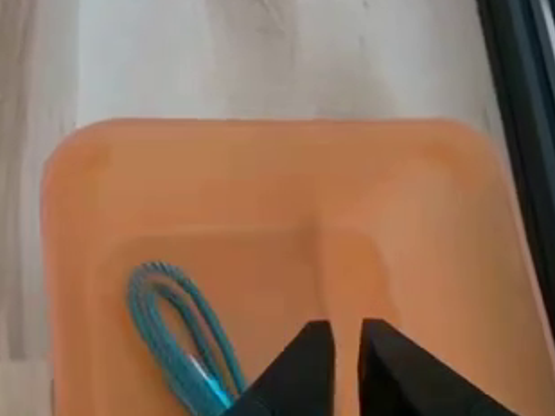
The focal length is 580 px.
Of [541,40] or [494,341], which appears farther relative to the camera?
[541,40]

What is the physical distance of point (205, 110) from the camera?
214 mm

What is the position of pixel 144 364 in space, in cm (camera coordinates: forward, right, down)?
(17.7, -4.1, 4.8)

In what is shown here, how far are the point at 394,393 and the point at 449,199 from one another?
0.117 meters

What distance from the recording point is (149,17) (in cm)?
22.1

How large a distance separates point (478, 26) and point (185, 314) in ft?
0.618

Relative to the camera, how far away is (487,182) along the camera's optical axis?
0.566 feet

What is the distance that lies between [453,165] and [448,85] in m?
0.085

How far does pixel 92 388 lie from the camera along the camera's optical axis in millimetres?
171

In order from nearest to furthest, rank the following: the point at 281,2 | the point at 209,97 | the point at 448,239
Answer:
the point at 448,239 < the point at 209,97 < the point at 281,2

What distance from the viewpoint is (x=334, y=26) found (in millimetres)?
245

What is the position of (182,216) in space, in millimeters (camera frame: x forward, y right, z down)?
(190, -31, 3)

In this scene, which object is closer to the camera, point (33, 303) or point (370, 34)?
point (33, 303)

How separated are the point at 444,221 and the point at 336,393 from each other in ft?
0.222

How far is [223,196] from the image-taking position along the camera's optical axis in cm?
18.4

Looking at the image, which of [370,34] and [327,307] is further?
[370,34]

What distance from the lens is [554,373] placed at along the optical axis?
16.2 centimetres

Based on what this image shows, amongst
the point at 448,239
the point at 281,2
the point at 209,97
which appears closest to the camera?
the point at 448,239

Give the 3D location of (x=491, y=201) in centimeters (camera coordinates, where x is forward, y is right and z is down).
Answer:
(17.4, 6.4, -0.2)

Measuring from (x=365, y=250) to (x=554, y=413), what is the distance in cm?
8.1

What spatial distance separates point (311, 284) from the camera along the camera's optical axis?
201 mm

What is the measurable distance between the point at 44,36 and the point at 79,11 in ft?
0.054

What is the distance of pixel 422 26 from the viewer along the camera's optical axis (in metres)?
0.259
